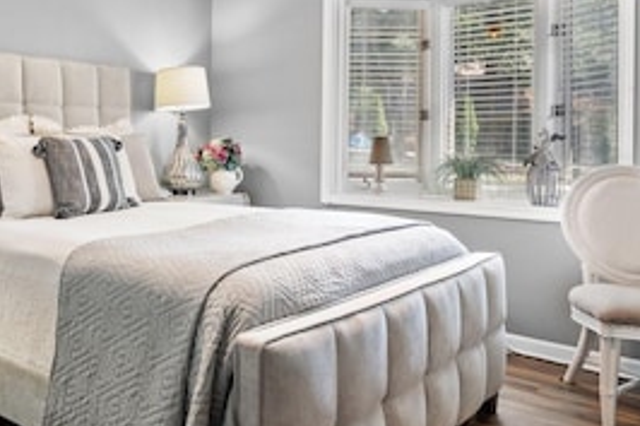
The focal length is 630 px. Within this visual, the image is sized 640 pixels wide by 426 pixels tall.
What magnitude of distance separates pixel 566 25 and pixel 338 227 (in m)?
2.15

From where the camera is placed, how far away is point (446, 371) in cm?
243

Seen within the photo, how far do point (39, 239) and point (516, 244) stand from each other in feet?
8.74

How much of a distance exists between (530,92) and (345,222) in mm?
1879

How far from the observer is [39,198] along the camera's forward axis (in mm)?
2653

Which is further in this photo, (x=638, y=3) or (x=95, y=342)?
(x=638, y=3)

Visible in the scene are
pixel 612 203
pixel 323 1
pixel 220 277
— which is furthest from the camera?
pixel 323 1

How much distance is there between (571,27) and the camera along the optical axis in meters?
3.86

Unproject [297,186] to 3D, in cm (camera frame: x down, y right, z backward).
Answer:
(-20, -20, -456)

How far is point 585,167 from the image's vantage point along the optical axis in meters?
3.87

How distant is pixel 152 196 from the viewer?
3.45m

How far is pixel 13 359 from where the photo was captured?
2042mm

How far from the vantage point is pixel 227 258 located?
1.84m

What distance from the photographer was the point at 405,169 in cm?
443

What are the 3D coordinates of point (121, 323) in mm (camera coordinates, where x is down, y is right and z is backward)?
(316, -567, -1739)

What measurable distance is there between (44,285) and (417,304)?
1.21m

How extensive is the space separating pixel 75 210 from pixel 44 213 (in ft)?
0.48

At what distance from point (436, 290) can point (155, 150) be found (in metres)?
2.75

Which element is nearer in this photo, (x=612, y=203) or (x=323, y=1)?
(x=612, y=203)

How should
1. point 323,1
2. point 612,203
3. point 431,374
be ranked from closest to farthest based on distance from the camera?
point 431,374
point 612,203
point 323,1

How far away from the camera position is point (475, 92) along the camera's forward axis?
422 cm

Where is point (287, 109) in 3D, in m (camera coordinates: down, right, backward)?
(-0.75, -0.26, -4.54)

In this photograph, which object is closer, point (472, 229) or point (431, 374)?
point (431, 374)
